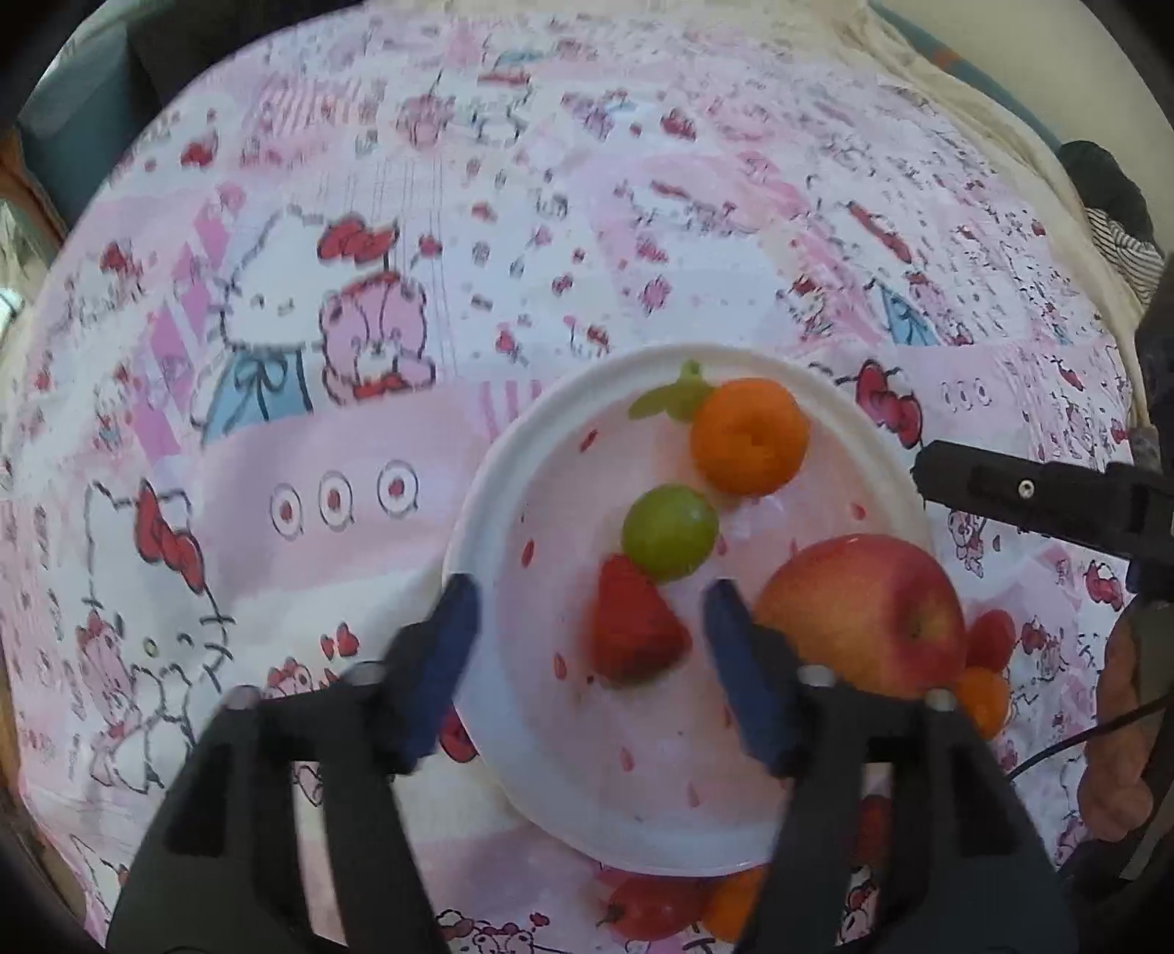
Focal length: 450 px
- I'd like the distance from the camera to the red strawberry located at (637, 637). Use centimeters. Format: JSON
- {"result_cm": 12.8}
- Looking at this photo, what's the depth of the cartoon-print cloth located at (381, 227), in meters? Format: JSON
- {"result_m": 0.174}
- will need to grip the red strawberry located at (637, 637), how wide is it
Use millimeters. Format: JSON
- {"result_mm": 28}
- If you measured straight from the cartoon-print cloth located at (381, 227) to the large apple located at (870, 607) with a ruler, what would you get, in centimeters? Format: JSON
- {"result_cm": 24.1}
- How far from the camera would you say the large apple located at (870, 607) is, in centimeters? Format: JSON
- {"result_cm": 10.1}
